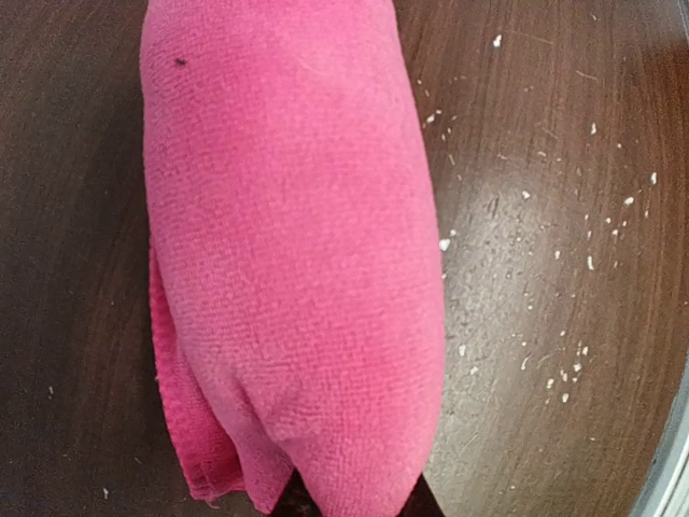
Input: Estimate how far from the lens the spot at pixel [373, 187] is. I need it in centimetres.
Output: About 6.2 cm.
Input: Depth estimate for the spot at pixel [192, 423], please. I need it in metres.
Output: 0.085 m from the camera.
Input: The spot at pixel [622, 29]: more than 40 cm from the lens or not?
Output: No.
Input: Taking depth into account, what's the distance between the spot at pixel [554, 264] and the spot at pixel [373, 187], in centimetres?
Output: That's roughly 11.2 cm.
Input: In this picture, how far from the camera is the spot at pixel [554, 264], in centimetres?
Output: Maybe 13.8 cm.
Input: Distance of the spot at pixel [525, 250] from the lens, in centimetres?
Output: 13.5 cm from the camera.
